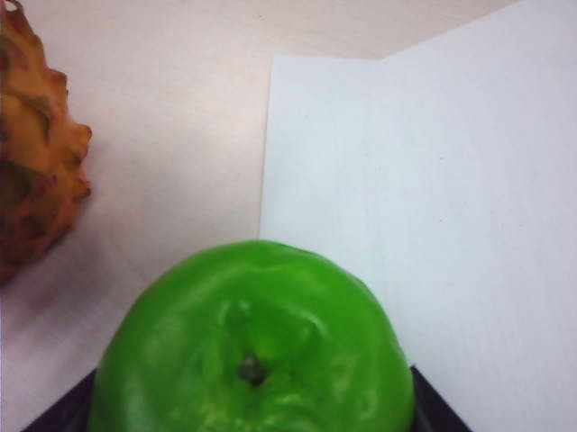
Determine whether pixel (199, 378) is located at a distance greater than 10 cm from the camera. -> Nope.
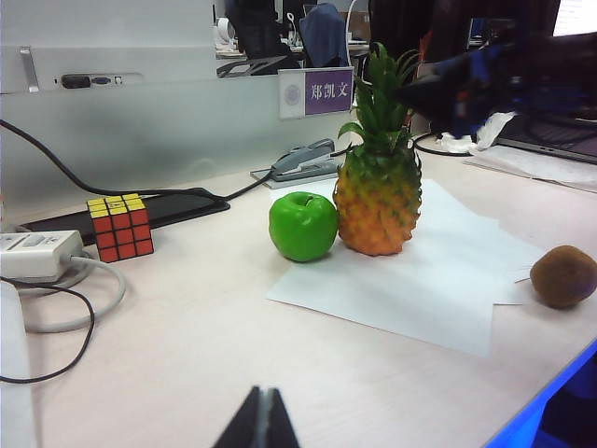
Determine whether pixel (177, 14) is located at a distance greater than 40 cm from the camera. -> Yep.
